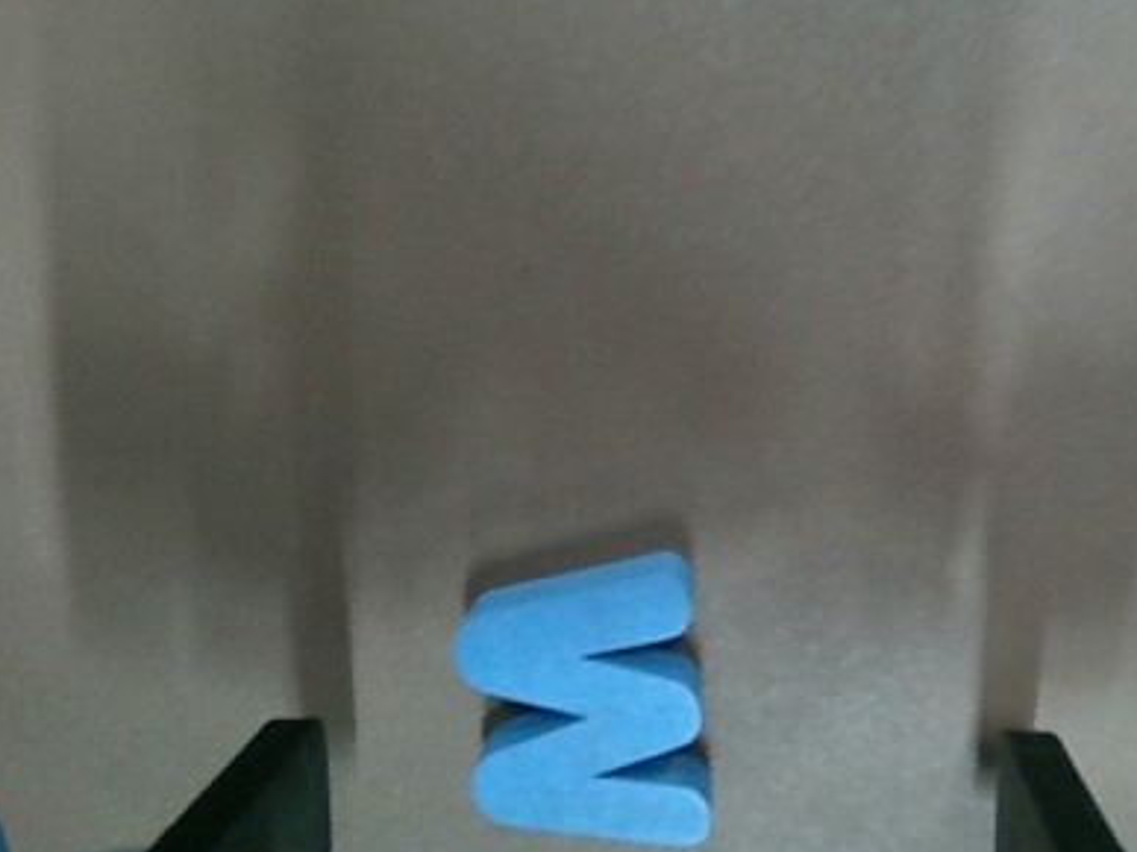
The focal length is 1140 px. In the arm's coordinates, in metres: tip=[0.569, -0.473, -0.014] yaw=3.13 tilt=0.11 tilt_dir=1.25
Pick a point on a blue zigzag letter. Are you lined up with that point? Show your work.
Blue zigzag letter: pixel (594, 768)
Spot straight below the gripper: (666, 786)
Gap right in the image ≈ -0.008 m
Gap up in the image ≈ 0.011 m
Image right, in the arm's axes = (cos(yaw), sin(yaw)) = (cos(3.13), sin(3.13)) = (-1.000, 0.012)
Image up, in the arm's axes = (-sin(yaw), cos(yaw)) = (-0.012, -1.000)
Move = gap right × image right + gap up × image up = -0.008 × (-1.000, 0.012) + 0.011 × (-0.012, -1.000) = (0.008, -0.011) m
New position = tip + move = (0.569, -0.473) + (0.008, -0.011) = (0.577, -0.484) m
Distance to move = √(0.008² + (-0.011)²) = 0.014 m
Lined up (within 0.02 m)? 0.014 < 0.02, so yes
